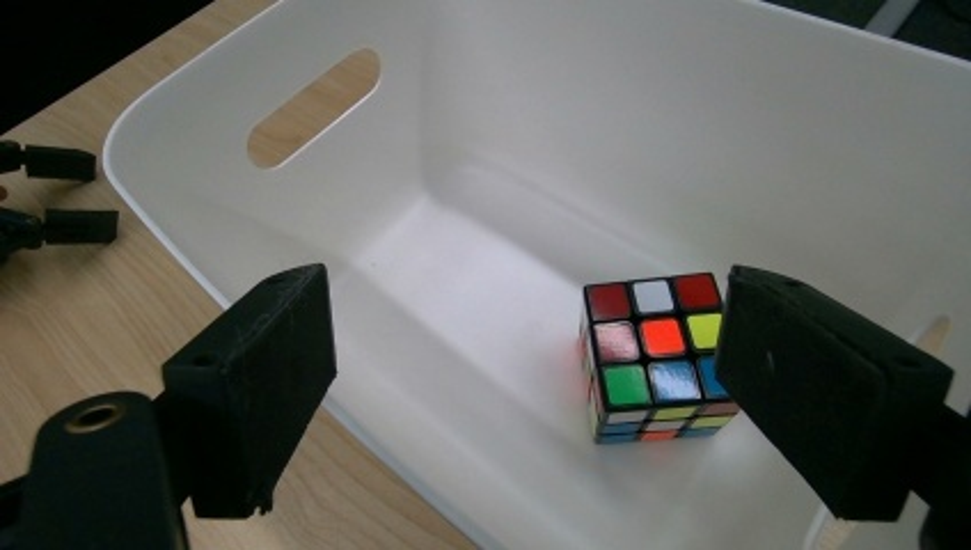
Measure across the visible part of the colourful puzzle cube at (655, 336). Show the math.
Actual size ≈ 7.1 cm
Opposite edges: (649, 280), (666, 438)
Apparent size = sqrt((666 - 649)^2 + (438 - 280)^2) = 159 px
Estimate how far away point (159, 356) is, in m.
0.298
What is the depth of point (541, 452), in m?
0.238
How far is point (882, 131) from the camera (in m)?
0.168
